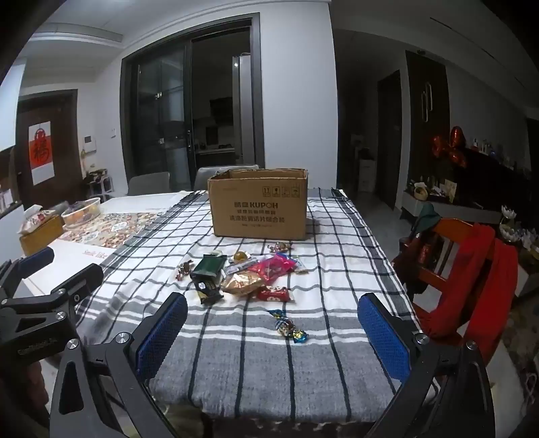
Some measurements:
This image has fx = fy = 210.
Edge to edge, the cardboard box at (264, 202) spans 23.0 centimetres.
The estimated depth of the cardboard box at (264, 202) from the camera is 46.7 centimetres.
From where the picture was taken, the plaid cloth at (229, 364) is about 21.9 centimetres away.
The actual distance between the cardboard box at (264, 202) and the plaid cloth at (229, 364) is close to 34.2 centimetres.
